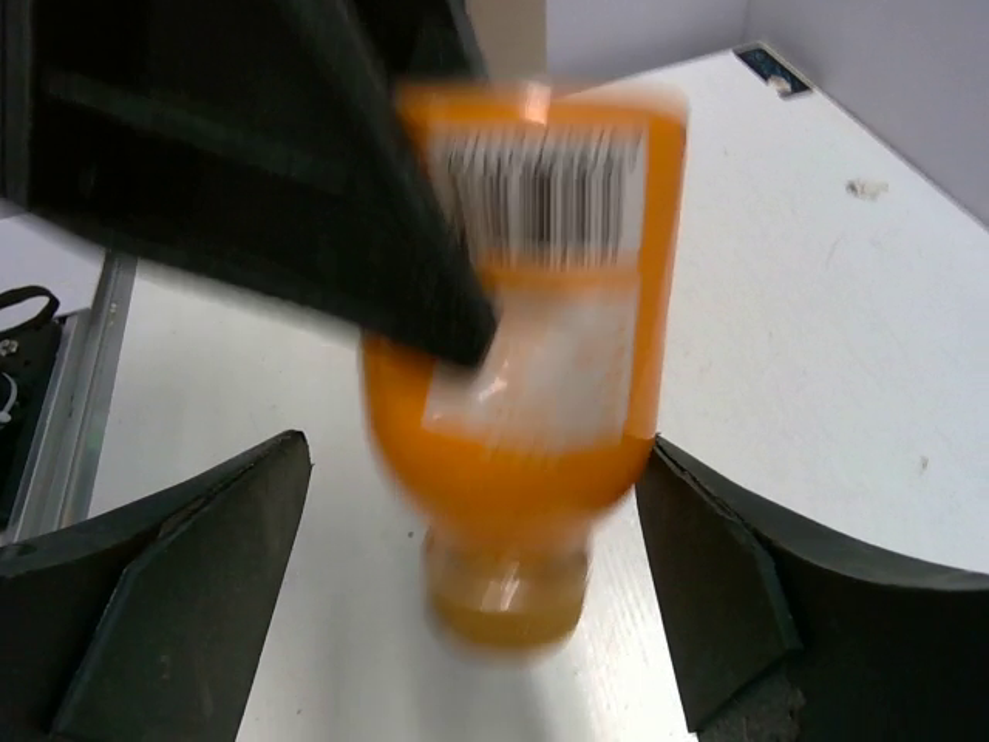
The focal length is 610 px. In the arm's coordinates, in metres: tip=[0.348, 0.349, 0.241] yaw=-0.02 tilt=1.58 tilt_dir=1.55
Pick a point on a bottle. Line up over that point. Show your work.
Bottle: pixel (526, 371)
Where the gripper would land: (469, 447)
Error right in the image ≈ 0.016 m
Error up in the image ≈ -0.014 m (measured in the arm's xy plane; from this camera angle, the point appears above the landing spot)
Image right, in the arm's axes = (cos(yaw), sin(yaw)) = (cos(-0.02), sin(-0.02)) = (1.000, -0.020)
Image up, in the arm's axes = (-sin(yaw), cos(yaw)) = (0.020, 1.000)
Move = error right * image right + error up * image up = 0.016 * (1.000, -0.020) + (-0.014) * (0.020, 1.000) = (0.016, -0.014) m
Goal = tip + move = (0.348, 0.349) + (0.016, -0.014) = (0.364, 0.335) m
Length of the move = sqrt(0.016^2 + (-0.014)^2) = 0.021 m
Already lined up (within 0.02 m)? 0.021 >= 0.02, so no
